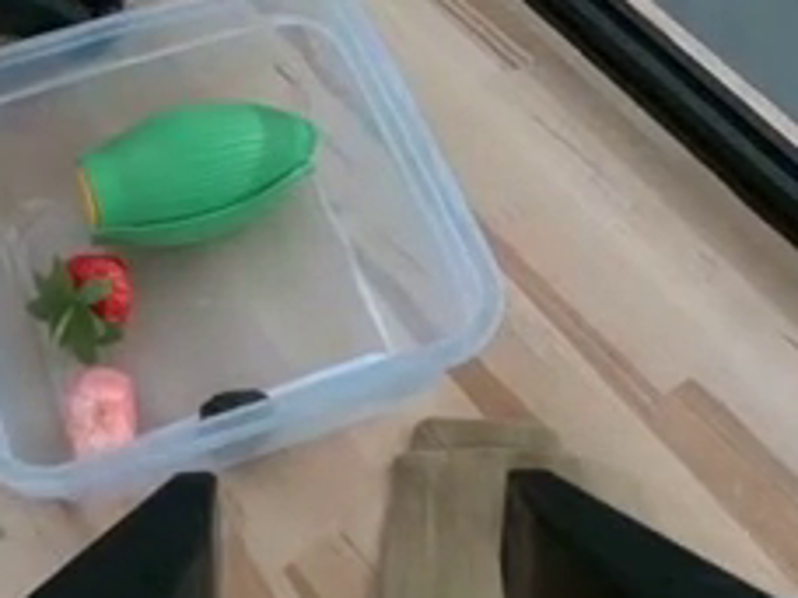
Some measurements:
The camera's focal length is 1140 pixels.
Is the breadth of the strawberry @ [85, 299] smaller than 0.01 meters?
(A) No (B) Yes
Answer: (A)
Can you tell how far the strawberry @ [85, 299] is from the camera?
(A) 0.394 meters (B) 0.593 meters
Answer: (A)
